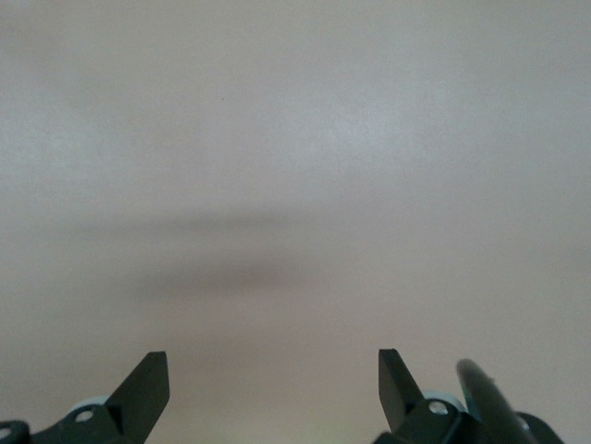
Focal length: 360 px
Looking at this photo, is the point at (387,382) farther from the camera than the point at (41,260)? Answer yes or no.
No

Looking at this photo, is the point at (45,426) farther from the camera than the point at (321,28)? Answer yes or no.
Yes

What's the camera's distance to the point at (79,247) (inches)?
About 23.7 inches

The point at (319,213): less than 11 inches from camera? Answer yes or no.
No

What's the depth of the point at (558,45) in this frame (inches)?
About 21.6 inches

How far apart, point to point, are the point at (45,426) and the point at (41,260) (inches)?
About 12.3 inches

